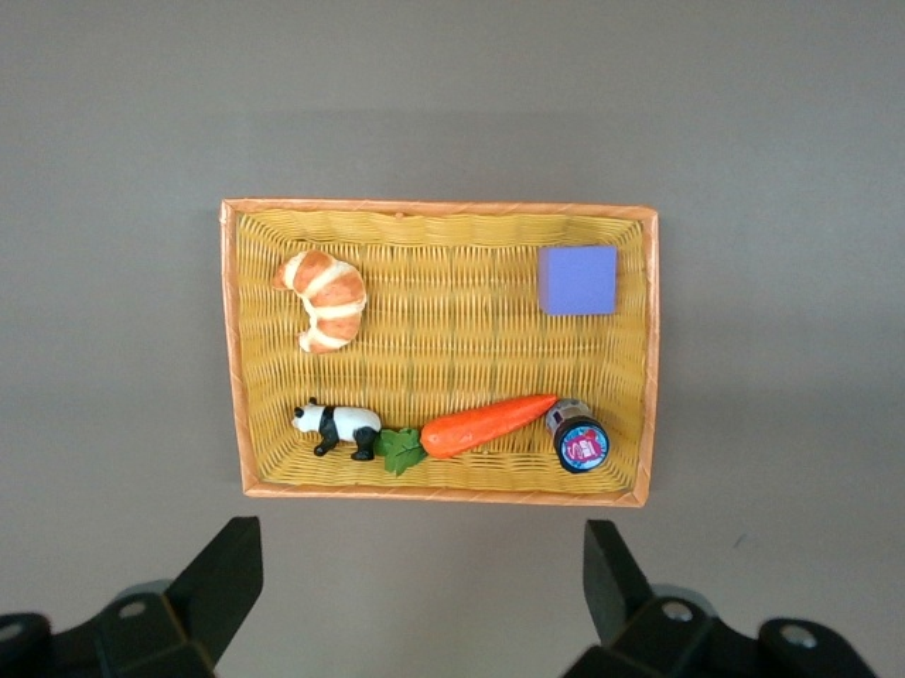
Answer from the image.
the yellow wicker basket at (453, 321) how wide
28.0 cm
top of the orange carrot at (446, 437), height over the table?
4.3 cm
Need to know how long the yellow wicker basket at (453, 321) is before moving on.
39.8 cm
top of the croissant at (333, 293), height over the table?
5.7 cm
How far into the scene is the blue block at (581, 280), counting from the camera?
49.4 cm
